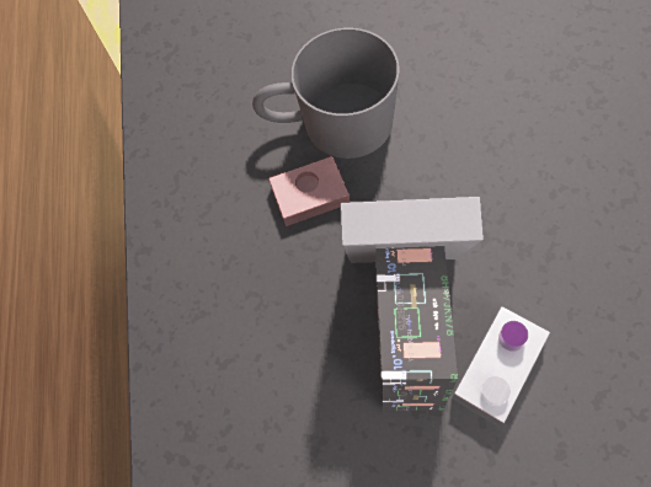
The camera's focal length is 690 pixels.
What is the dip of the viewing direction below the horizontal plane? 67°
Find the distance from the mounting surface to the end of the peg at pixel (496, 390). 0.3 in
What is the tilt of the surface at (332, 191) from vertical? 90°
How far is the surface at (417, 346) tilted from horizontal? 0°
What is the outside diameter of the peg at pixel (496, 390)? 0.8 in
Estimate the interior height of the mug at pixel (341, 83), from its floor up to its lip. 2.9 in
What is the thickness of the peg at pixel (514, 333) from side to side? 0.8 in
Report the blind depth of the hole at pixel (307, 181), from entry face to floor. 0.3 in
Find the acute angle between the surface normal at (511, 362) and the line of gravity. 0°
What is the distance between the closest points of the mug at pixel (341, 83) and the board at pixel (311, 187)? 0.3 in
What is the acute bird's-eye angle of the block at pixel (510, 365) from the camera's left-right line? 58°
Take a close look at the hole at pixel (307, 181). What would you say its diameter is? 0.8 in
